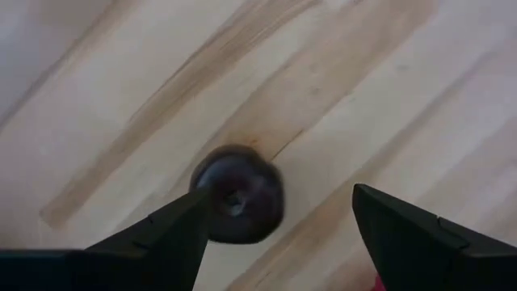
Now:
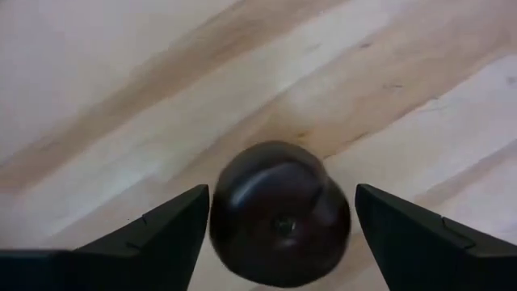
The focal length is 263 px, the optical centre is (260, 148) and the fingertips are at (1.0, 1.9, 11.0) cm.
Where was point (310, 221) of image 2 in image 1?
[249, 195]
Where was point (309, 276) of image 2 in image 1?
[261, 232]
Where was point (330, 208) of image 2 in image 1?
[264, 184]
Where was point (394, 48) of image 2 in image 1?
[310, 63]
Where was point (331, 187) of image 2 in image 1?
[266, 171]
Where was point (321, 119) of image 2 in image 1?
[267, 125]
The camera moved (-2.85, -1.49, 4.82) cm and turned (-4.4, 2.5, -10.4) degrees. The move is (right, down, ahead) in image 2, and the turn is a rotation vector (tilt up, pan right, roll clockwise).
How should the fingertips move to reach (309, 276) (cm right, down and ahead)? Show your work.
Same point in image 1: (261, 232)
Lens distortion: small
With the camera's turn undone = (261, 232) rotated by (4.4, -2.5, 10.4) degrees = (237, 208)
Parallax in x = 237 - 309 = -72 px
Pixels from centre = 237 - 260 = -23 px
Depth = (focal length · move right - pixels from centre · move ahead) / parallax = (263 · (-2.85) - (-23) · 4.82) / (-72) = (-749.55 - (-110.86)) / (-72) = -638.69 / (-72) = 8.9 cm
Right of the camera = (x - centre x) · depth / focal length = (309 - 260) · 8.9 / 263 = 1.7 cm
Down from the camera = (y - centre y) · depth / focal length = (276 - 148) · 8.9 / 263 = 4.3 cm
Offset = (right, down, depth) - fingertips = (1.7, 4.3, 8.9) - (1.0, 1.9, 11.0) = (0.7, 2.4, -2.1) cm
Between the fingers? maybe
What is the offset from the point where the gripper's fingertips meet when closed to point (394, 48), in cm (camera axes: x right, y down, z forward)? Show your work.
Same point in image 1: (310, 63)
Lens distortion: small
With the camera's turn undone = (310, 63) rotated by (4.4, -2.5, 10.4) degrees = (316, 51)
Parallax in x = 316 - 394 = -78 px
Pixels from centre = 316 - 260 = 56 px
Depth = (focal length · move right - pixels from centre · move ahead) / parallax = (263 · (-2.85) - 56 · 4.82) / (-78) = (-749.55 - 269.92) / (-78) = -1019.47 / (-78) = 13.1 cm
Right of the camera = (x - centre x) · depth / focal length = (394 - 260) · 13.1 / 263 = 6.7 cm
Down from the camera = (y - centre y) · depth / focal length = (48 - 148) · 13.1 / 263 = -5.0 cm
Offset = (right, down, depth) - fingertips = (6.7, -5.0, 13.1) - (1.0, 1.9, 11.0) = (5.7, -6.9, 2.1) cm
Between the fingers? no
